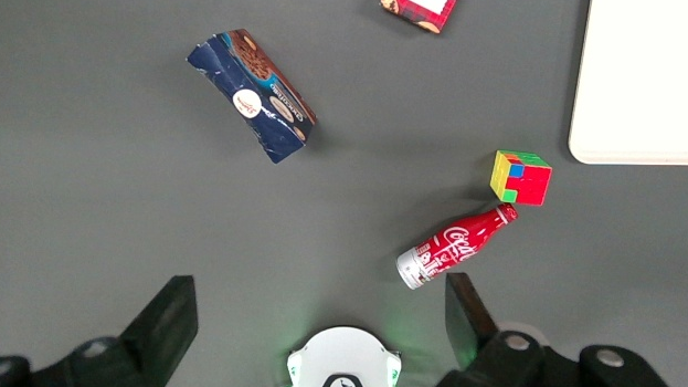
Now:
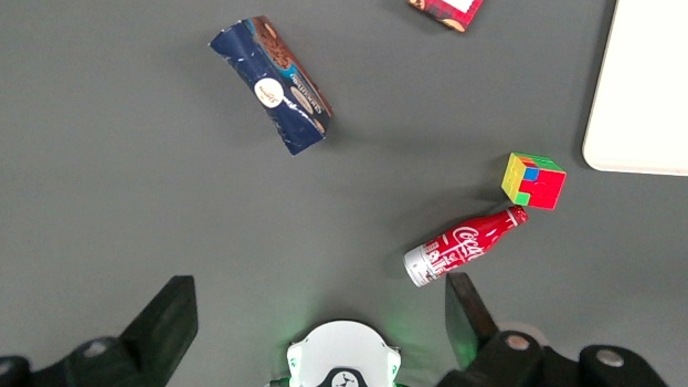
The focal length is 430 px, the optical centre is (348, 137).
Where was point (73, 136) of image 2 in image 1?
[41, 275]
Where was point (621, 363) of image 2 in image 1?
on the gripper
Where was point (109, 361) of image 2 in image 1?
on the gripper
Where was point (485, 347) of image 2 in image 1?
on the gripper
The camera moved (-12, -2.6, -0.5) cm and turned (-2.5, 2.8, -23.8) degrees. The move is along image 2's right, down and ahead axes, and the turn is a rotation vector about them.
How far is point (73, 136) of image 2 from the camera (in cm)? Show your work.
Match in image 1: (41, 275)
Lens distortion: small
Corrected for the turn = (41, 275) rotated by (2.5, -2.8, 23.8) degrees = (-17, 116)
Shift in x = -17 - 73 = -90 px
Pixels from centre = -17 - 348 = -365 px
Depth = (focal length * move right - pixels from centre * move ahead) / shift = (430 * (-12) - (-365) * (-0.5)) / (-90) = (-5160 - 182.5) / (-90) = -5342.5 / (-90) = 59.4 cm
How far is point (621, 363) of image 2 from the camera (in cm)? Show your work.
Match in image 1: it moves with the camera, so can't triangulate
Depth ≈ 9.2 cm
